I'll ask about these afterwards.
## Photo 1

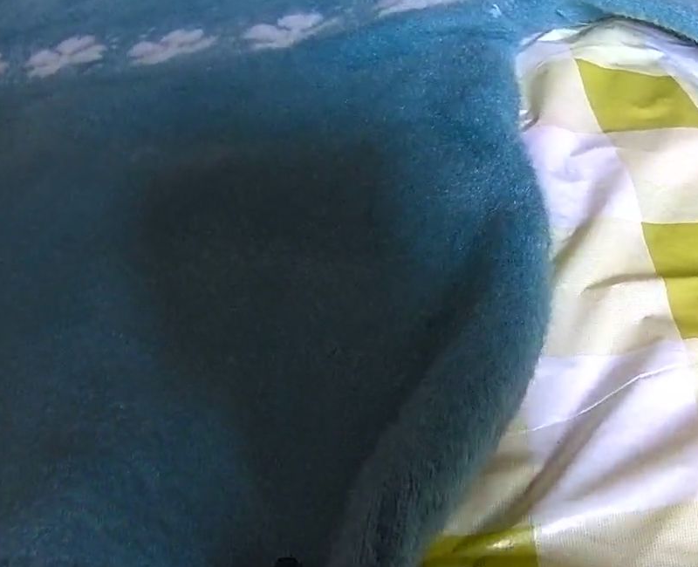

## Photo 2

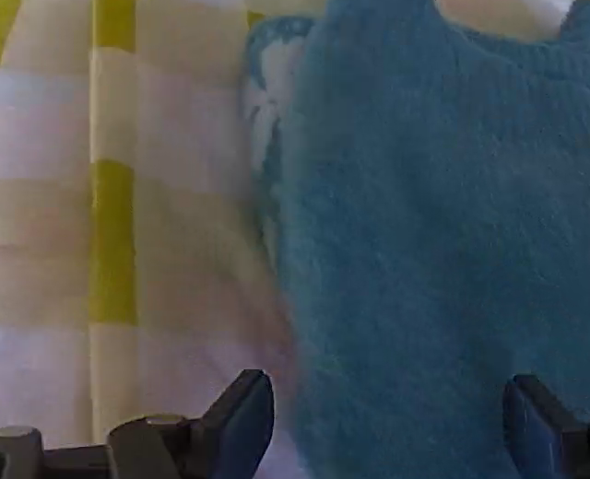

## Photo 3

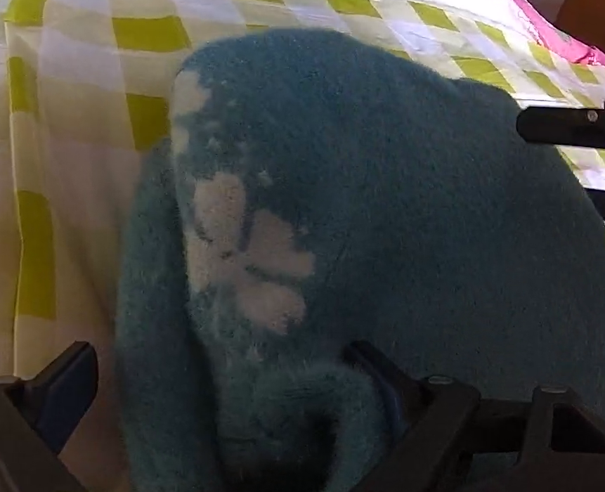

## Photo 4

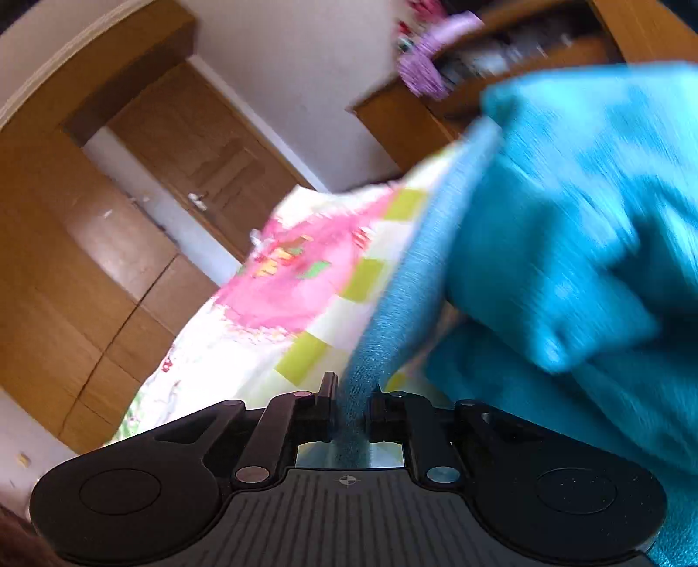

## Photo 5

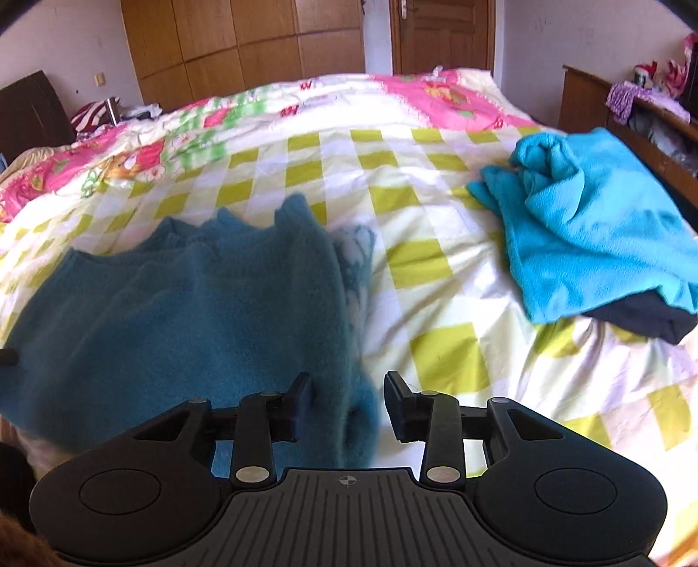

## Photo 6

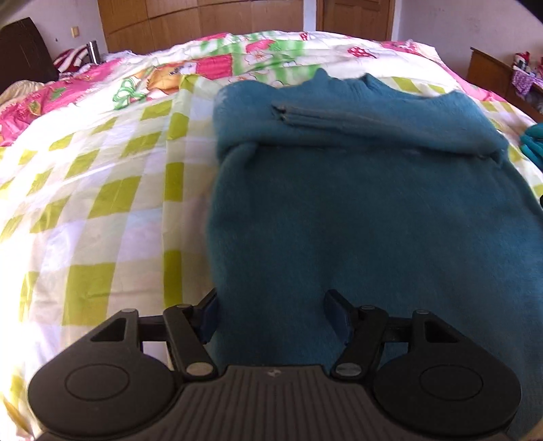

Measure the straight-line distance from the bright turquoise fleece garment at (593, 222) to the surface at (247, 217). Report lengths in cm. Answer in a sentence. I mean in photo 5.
It comes to 38.3 centimetres.
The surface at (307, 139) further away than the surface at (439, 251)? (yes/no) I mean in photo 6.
yes
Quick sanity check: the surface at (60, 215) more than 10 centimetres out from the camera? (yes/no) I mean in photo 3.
yes
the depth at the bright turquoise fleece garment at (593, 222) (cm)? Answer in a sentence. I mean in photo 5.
The depth is 19.5 centimetres.
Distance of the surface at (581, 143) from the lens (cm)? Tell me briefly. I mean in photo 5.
Roughly 28.1 centimetres from the viewpoint.
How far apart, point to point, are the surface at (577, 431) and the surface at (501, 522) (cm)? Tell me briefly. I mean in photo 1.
3.6 centimetres or so.
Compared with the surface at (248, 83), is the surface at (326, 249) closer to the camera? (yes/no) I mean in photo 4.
yes
